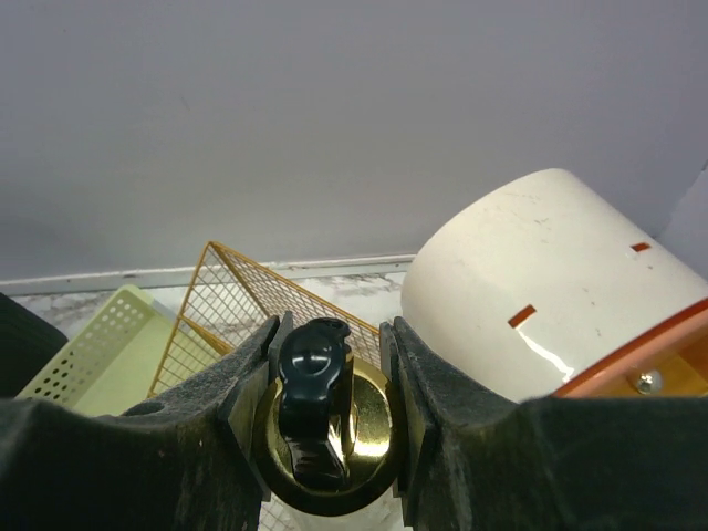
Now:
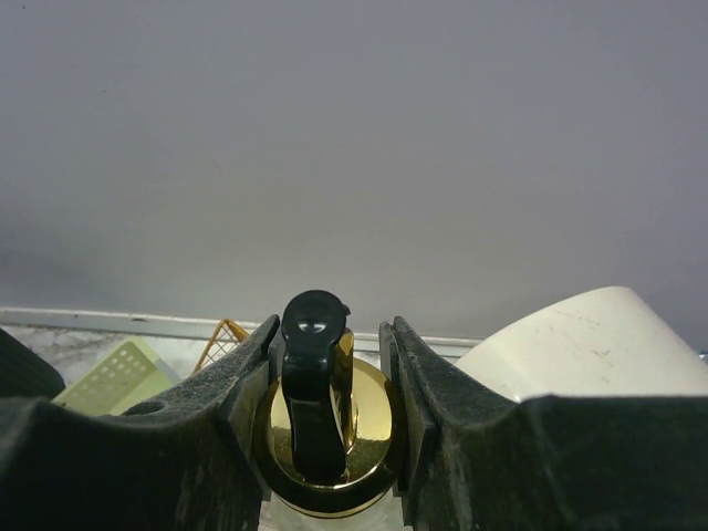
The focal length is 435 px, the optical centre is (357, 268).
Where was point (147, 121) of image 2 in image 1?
[109, 60]
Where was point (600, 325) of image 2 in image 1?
[539, 200]
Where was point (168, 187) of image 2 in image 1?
[139, 129]
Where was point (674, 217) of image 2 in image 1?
[604, 102]
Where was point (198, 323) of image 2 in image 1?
[188, 271]
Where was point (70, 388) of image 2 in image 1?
[72, 341]
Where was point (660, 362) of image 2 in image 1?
[591, 222]
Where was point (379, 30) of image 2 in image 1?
out of view
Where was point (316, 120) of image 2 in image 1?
[267, 41]
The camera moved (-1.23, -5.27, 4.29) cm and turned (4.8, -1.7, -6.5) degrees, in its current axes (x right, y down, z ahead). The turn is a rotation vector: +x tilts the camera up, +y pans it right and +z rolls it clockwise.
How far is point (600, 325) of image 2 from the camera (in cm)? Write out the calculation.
Match in image 1: (539, 200)
Lens distortion: small
Without the rotation = (539, 200) rotated by (-4.8, 1.7, 6.5) degrees = (557, 258)
Disparity in y = 258 − 325 = -67 px
Pixels from centre = 258 − 268 = -10 px
Depth = (focal length × move down − pixels from centre × move ahead) / disparity = (435 × (-5.27) − (-10) × 4.29) / (-67) = (-2292.45 − (-42.9)) / (-67) = -2249.55 / (-67) = 33.6 cm
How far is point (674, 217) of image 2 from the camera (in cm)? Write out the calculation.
Match in image 1: (604, 102)
Lens distortion: small
Without the rotation = (604, 102) rotated by (-4.8, 1.7, 6.5) degrees = (630, 169)
Disparity in y = 169 − 217 = -48 px
Pixels from centre = 169 − 268 = -99 px
Depth = (focal length × move down − pixels from centre × move ahead) / disparity = (435 × (-5.27) − (-99) × 4.29) / (-48) = (-2292.45 − (-424.71)) / (-48) = -1867.74 / (-48) = 38.9 cm
